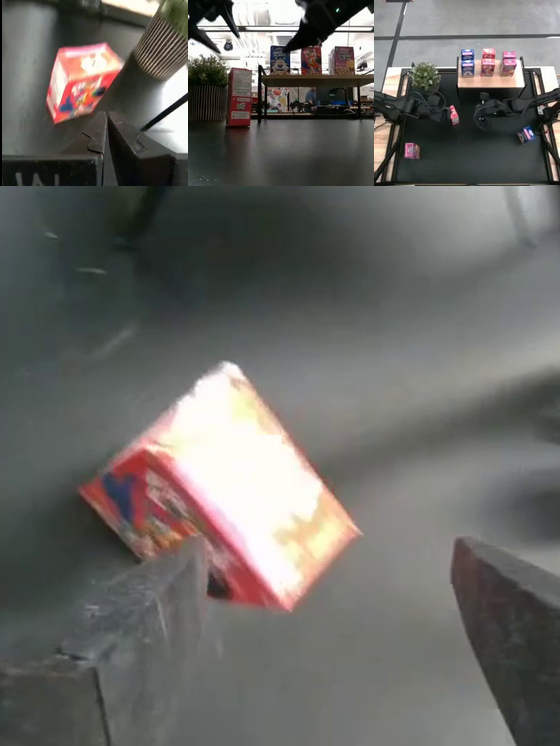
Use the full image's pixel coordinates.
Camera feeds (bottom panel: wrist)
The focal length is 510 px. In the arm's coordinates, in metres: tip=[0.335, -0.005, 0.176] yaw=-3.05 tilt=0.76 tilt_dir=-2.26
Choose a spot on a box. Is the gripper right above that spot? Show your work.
Box: at (228, 482)
Spot straight below the gripper: (115, 555)
Error right in the image ~ 0.001 m
Error up in the image ~ 0.023 m
Image right, in the arm's axes = (cos(yaw), sin(yaw)) = (cos(-3.05), sin(-3.05)) = (-0.996, -0.091)
Image up, in the arm's axes = (-sin(yaw), cos(yaw)) = (0.091, -0.996)
Move = error right * image right + error up * image up = 0.001 * (-0.996, -0.091) + 0.023 * (0.091, -0.996) = (0.001, -0.023) m
Target = tip + move = (0.335, -0.005) + (0.001, -0.023) = (0.336, -0.028) m
Distance to move = sqrt(0.001**2 + (-0.023)**2) = 0.023 m
Lined up (within 0.02 m)? 0.023 >= 0.02, so no
